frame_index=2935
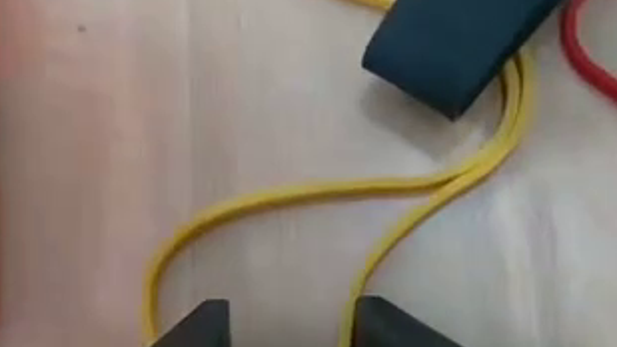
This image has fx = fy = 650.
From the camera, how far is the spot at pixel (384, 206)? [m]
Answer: Approximately 0.103 m.
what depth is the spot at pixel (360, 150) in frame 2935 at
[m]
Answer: Depth: 0.105 m.
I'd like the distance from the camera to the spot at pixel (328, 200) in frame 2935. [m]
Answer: Maybe 0.103 m.
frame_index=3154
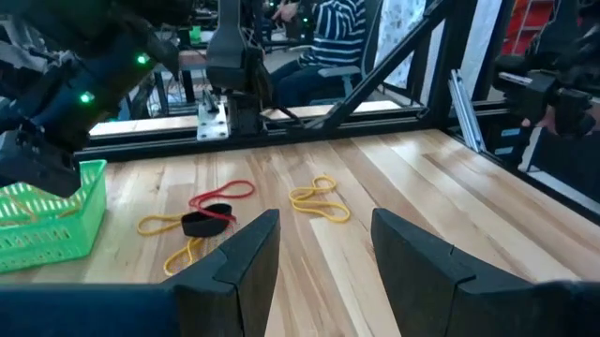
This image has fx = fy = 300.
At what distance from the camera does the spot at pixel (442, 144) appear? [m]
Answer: 0.525 m from the camera.
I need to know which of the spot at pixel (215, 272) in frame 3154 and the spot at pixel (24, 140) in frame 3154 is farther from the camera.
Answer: The spot at pixel (24, 140) in frame 3154 is the more distant one.
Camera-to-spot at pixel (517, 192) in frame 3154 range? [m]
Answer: The spot at pixel (517, 192) in frame 3154 sits about 0.399 m away.
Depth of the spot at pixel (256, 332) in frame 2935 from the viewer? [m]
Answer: The camera is 0.097 m from the spot at pixel (256, 332) in frame 2935.
